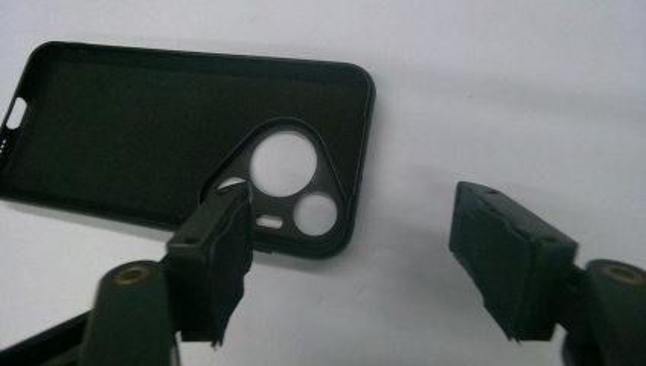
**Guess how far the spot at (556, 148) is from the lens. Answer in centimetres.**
12.7 cm

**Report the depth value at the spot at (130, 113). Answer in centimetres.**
15.4 cm

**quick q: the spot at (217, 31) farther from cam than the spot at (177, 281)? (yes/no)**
yes

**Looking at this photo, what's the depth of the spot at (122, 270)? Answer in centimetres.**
6.4 cm

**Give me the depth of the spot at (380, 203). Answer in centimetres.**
13.2 cm

